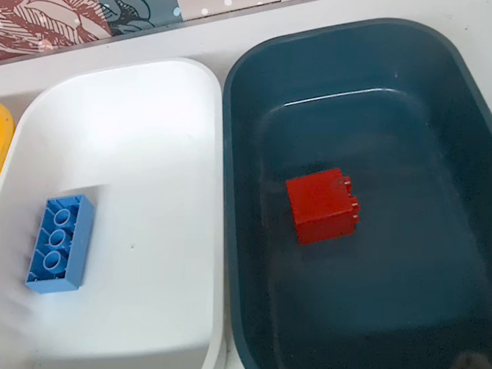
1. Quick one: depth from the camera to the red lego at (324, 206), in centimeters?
around 29.6 cm
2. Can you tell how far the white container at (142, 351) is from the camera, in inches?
around 11.6 in
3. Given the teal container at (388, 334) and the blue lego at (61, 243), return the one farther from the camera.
the blue lego
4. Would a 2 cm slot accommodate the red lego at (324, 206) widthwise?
no
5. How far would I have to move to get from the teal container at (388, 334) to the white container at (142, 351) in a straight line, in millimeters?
around 155 mm
